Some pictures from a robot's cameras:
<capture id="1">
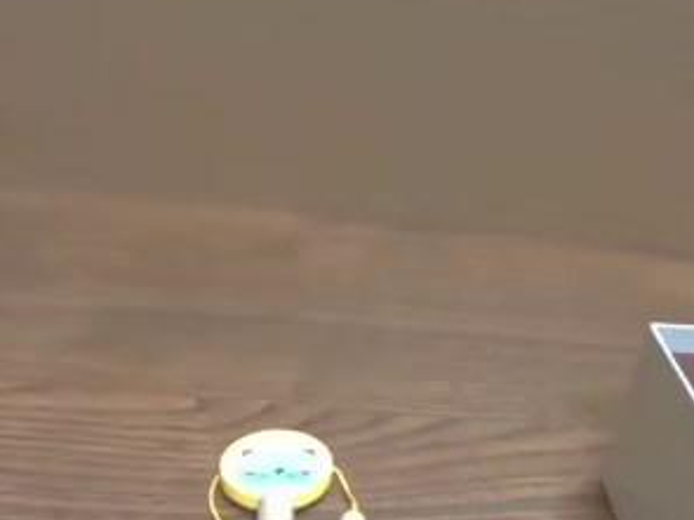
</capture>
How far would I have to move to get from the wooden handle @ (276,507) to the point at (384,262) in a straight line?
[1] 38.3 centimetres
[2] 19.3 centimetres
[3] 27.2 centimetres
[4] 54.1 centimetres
[3]
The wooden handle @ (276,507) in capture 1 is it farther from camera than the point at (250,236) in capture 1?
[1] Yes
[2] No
[2]
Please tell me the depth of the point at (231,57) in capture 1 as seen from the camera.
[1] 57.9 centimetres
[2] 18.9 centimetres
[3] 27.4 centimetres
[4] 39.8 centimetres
[1]
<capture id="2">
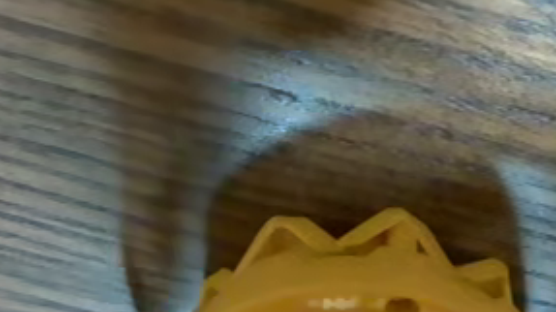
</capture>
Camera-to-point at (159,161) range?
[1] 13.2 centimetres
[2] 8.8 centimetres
[2]
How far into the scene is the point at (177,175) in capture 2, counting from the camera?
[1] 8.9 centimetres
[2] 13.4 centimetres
[1]
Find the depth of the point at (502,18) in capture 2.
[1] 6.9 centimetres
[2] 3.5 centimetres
[1]
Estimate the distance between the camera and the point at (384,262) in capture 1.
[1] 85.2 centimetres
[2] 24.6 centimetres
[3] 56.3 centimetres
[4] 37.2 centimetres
[3]
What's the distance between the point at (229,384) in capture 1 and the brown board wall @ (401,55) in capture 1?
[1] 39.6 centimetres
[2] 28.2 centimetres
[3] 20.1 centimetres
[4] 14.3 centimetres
[2]
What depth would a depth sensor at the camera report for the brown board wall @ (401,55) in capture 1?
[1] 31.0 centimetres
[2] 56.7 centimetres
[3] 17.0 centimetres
[2]
